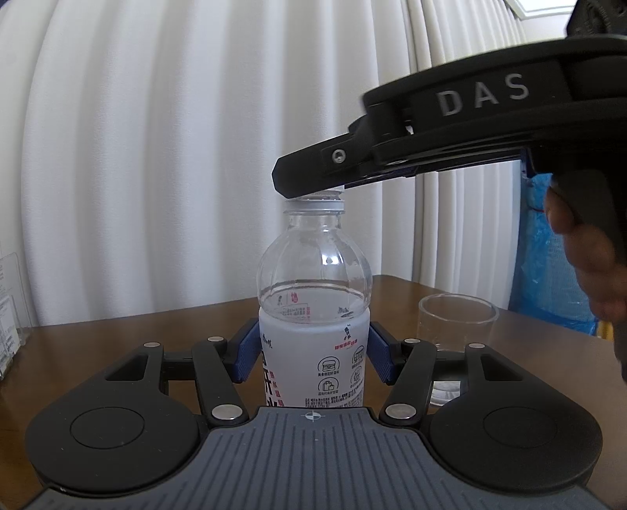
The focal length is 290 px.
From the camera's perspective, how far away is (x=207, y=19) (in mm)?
417

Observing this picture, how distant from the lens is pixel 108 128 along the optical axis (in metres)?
0.375

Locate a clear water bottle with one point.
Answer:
[313,274]

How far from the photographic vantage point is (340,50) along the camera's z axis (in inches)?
21.01

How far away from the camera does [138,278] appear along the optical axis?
1.497 ft

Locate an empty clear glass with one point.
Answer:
(457,326)

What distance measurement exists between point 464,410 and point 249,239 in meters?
0.526

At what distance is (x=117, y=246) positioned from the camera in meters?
0.424

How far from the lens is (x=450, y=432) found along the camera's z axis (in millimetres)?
51

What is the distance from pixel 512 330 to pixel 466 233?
494mm

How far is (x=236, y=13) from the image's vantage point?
442 millimetres

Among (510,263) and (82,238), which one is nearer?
(82,238)

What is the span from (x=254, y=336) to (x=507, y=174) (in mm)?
1117

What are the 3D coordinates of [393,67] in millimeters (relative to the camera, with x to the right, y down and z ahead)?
(205, -474, 590)

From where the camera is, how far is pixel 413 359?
89 mm

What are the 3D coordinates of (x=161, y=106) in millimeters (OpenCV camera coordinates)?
(-265, -274, 423)

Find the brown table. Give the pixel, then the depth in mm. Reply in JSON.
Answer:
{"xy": [118, 333], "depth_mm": 357}

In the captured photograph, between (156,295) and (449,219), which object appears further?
(449,219)

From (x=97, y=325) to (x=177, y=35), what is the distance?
0.543 meters

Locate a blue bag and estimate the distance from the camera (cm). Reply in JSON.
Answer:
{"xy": [549, 274], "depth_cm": 87.6}

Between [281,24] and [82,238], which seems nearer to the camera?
[82,238]
